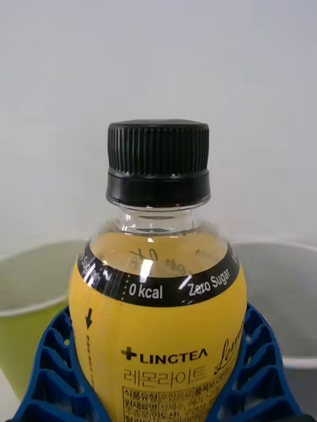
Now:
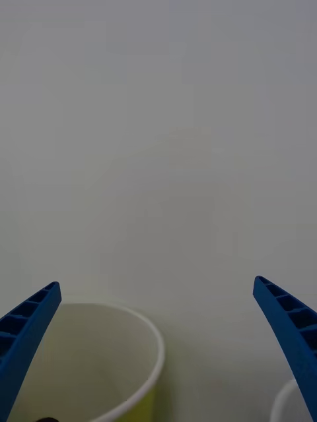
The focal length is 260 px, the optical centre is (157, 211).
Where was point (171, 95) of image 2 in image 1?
[81, 57]
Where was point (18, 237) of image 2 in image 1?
out of view
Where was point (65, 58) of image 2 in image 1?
out of view
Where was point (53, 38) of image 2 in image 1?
out of view
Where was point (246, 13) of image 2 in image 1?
out of view
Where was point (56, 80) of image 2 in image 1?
out of view
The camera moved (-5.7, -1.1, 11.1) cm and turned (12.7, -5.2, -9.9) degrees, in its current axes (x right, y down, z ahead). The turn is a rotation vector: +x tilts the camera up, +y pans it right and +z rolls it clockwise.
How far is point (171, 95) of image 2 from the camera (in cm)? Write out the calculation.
Same point in image 1: (81, 57)
Lens distortion: small
Corrected for the turn = (81, 57) rotated by (-12.7, 5.2, 9.9) degrees = (132, 121)
Disparity in x = 132 - 171 = -39 px
Pixels from centre = 132 - 157 = -25 px
Depth = (focal length * move right - pixels from centre * move ahead) / disparity = (260 * (-5.7) - (-25) * 11.1) / (-39) = (-1482 - (-277.5)) / (-39) = -1204.5 / (-39) = 30.9 cm
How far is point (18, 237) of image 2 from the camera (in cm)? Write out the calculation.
Same point in image 1: out of view, so can't triangulate
Depth ~ 38.9 cm
